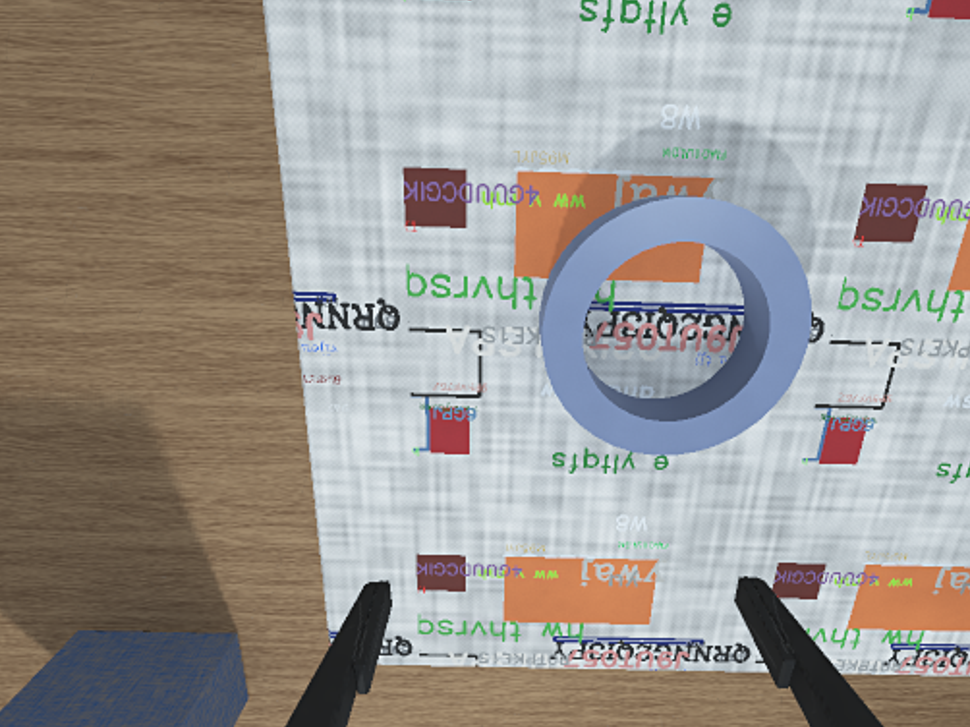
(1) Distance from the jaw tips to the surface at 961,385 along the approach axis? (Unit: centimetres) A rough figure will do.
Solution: 13
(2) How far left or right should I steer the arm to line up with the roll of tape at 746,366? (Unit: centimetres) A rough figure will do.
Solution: right 9
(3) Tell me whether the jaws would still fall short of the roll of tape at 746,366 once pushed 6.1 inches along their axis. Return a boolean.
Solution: False
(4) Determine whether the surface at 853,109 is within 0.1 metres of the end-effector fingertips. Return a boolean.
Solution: False
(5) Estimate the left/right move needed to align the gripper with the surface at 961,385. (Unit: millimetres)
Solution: right 201
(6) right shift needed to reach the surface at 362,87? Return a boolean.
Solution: False
